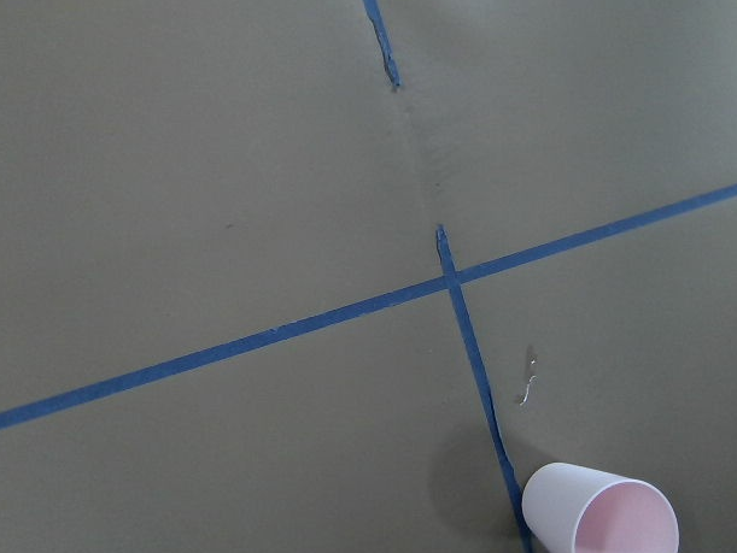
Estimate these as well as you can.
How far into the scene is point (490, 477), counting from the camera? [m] about 0.410m
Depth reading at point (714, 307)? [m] about 0.465m
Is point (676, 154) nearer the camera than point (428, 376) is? nope
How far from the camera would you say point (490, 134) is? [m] about 0.427m
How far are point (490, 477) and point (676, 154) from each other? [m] about 0.305m
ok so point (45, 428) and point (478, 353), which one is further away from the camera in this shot point (478, 353)
